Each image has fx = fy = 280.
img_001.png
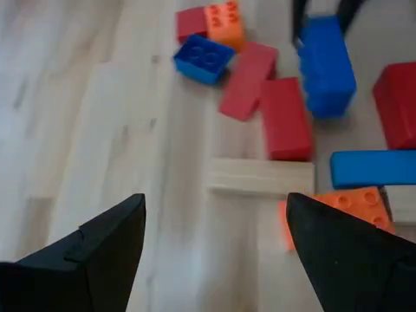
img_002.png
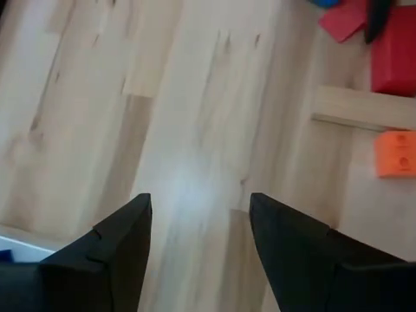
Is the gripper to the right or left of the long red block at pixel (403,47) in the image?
left
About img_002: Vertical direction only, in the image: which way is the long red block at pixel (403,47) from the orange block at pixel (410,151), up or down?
up
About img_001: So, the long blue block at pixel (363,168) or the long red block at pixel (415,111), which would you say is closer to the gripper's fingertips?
long blue block
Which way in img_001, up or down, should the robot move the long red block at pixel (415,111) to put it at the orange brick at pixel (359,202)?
down
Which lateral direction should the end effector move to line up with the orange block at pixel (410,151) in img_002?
right
